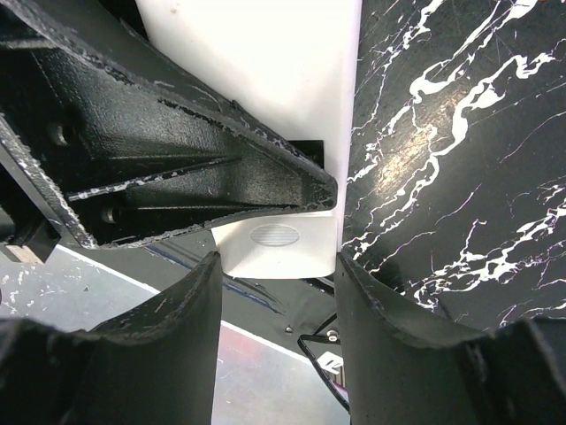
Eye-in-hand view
Of the spot at [94, 178] and the spot at [29, 296], which is a longer way from the camera?
=> the spot at [29, 296]
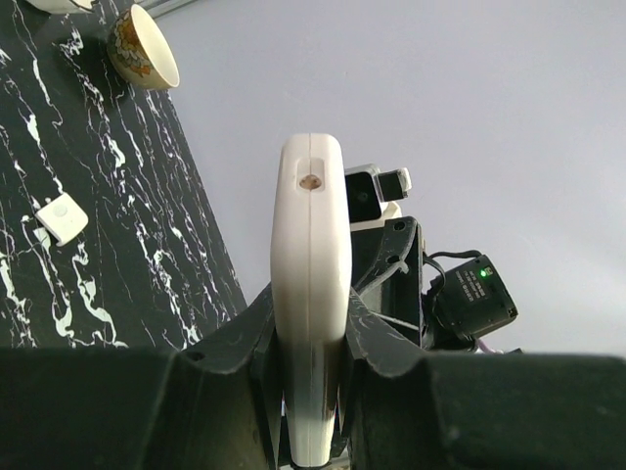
Of the spot at [436, 76] and the spot at [226, 401], which is a longer way from the camera?
=> the spot at [436, 76]
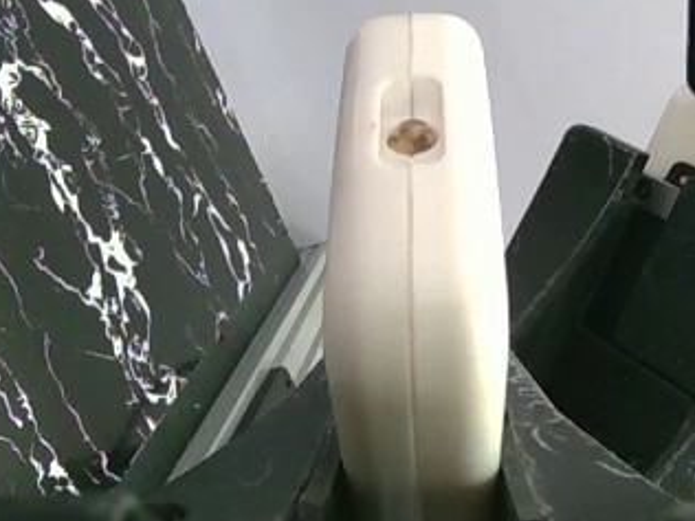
Of the spot at [91, 278] and the spot at [311, 442], which is a longer way from the camera?
=> the spot at [91, 278]
